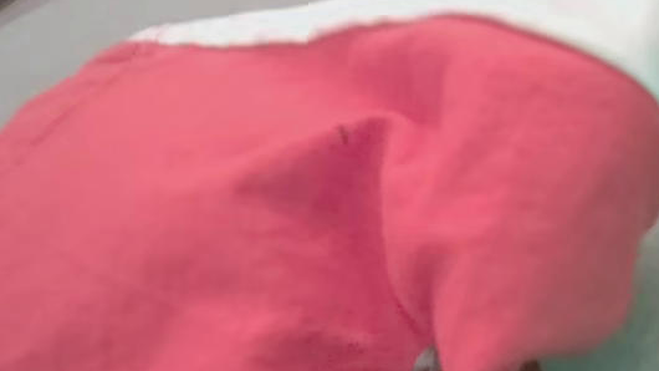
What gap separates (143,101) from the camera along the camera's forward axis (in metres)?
0.16

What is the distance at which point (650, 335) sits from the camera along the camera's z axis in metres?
0.10

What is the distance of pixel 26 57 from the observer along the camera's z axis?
1.257ft

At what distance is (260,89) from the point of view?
143 mm

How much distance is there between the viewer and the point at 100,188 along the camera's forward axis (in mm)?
139

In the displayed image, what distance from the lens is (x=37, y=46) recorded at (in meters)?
0.40

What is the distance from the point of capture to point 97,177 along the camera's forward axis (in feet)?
0.47

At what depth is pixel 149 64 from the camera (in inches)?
6.74
